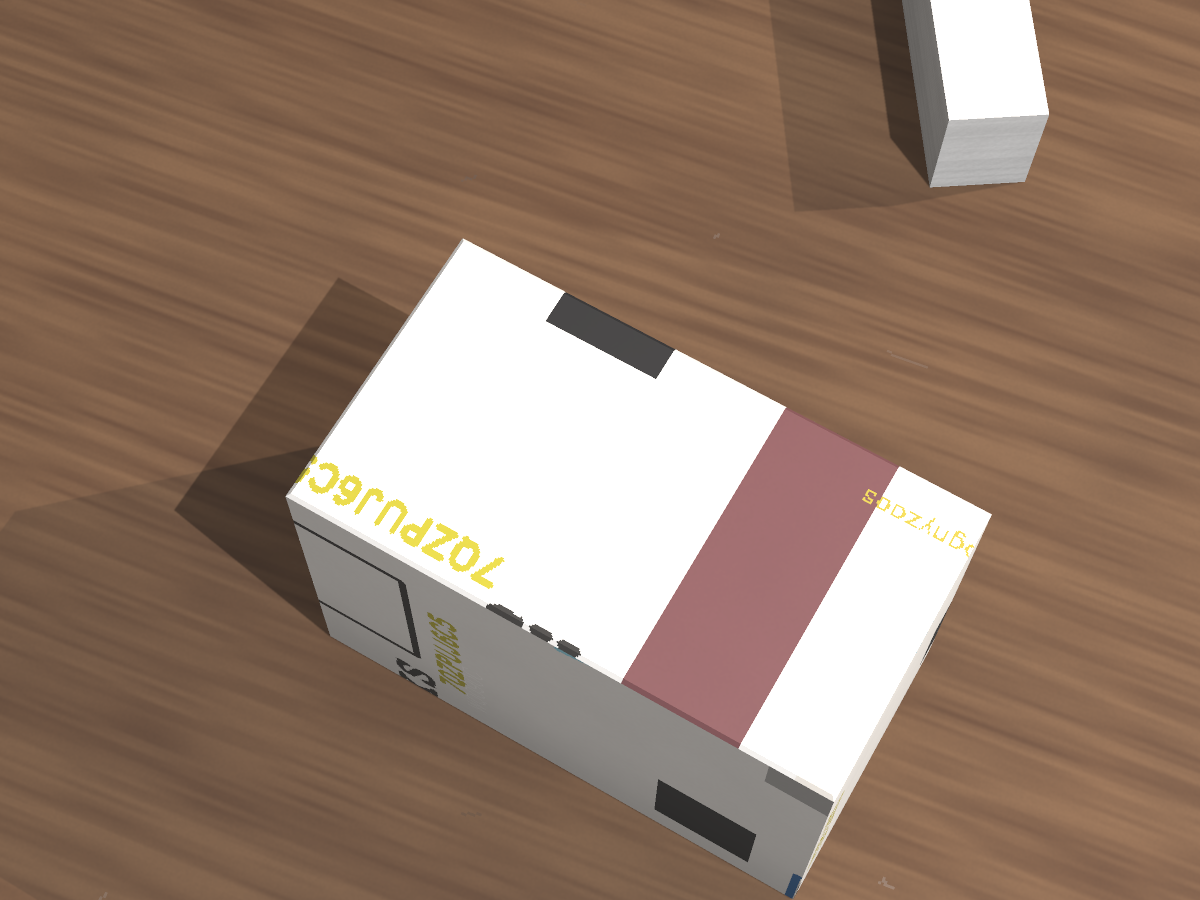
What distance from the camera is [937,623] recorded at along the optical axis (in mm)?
442

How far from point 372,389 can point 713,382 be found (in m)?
0.07

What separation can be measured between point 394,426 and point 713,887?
0.410 feet

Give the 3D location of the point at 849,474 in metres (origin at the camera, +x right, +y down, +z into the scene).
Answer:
(0.046, 0.005, 0.417)

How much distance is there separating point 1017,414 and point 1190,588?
0.181ft

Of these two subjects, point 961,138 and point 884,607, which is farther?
point 961,138

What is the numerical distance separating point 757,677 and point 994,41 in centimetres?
18.9

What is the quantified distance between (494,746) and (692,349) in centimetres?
10.5

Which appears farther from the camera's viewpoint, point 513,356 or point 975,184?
point 975,184

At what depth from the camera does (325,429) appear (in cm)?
51.1

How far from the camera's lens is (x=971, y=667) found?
0.49m

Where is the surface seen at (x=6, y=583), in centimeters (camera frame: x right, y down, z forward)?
(-13.1, 3.0, 49.5)

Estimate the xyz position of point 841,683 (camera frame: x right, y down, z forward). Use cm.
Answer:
(4.3, 4.2, 40.1)

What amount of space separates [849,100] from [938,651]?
14.1cm

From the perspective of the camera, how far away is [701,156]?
0.54m

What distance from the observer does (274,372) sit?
20.32 inches

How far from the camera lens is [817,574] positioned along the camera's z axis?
409 mm

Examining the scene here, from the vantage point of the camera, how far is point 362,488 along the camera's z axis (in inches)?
16.34

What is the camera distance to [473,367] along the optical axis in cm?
42.5

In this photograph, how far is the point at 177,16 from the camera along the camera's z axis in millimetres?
554
